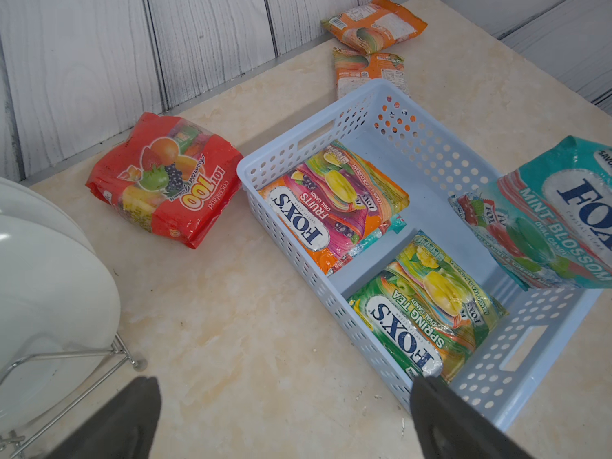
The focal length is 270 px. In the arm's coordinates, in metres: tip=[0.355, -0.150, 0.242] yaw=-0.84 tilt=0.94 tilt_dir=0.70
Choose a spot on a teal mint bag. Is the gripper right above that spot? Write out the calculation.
Teal mint bag: at (588, 223)
Where the gripper would land: (267, 378)
Offset right in the picture ≈ 0.236 m
Offset up in the picture ≈ 0.095 m
Picture right, in the arm's axes = (cos(yaw), sin(yaw)) = (cos(-0.84), sin(-0.84)) = (0.667, -0.745)
Picture up, in the arm's axes = (-sin(yaw), cos(yaw)) = (0.745, 0.667)
Move = offset right × picture right + offset up × picture up = 0.236 × (0.667, -0.745) + 0.095 × (0.745, 0.667) = (0.228, -0.112) m
New position = tip + move = (0.355, -0.150) + (0.228, -0.112) = (0.583, -0.262) m
Distance to move = √(0.228² + (-0.112)²) = 0.254 m
Lined up (within 0.02 m)? 0.254 ≥ 0.02, so no
